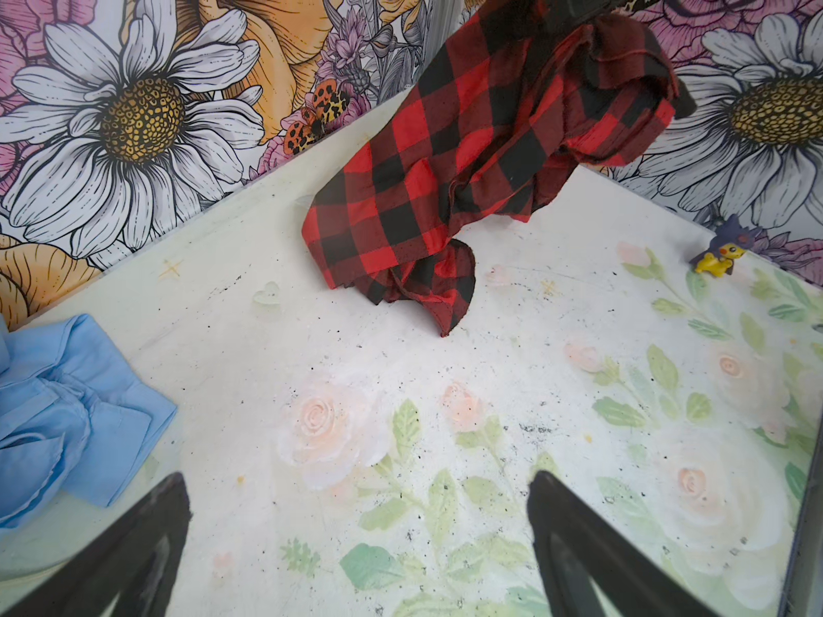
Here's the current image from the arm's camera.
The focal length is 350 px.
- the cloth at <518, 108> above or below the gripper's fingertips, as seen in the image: above
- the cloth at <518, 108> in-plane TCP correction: 158 mm to the right, then 91 mm up
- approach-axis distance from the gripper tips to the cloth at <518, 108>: 316 mm
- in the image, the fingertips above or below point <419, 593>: above
